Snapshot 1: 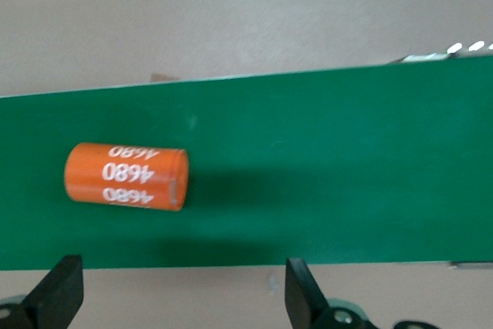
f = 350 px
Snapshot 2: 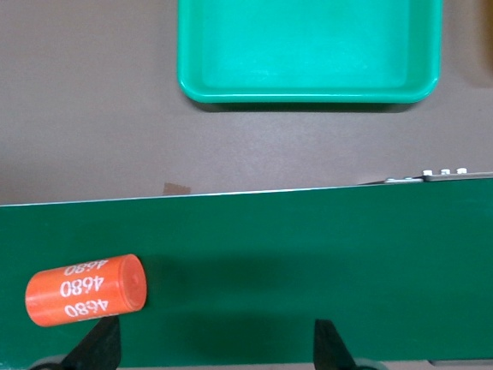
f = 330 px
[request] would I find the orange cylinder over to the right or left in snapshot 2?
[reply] left
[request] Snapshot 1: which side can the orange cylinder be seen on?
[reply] left
